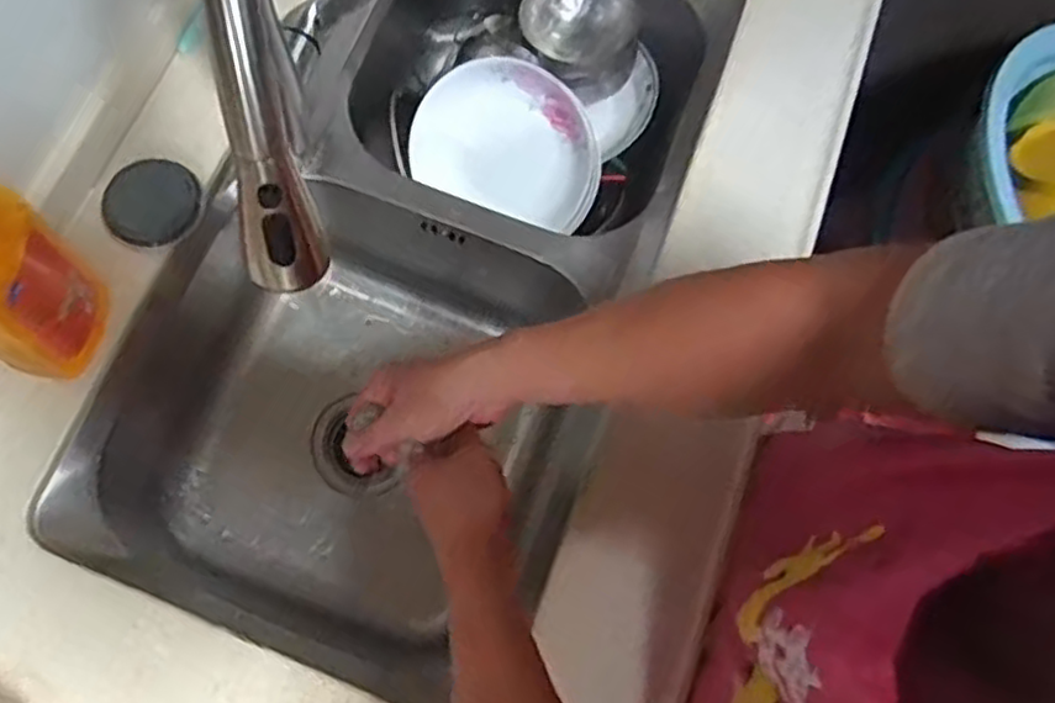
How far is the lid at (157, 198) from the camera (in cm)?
69.8
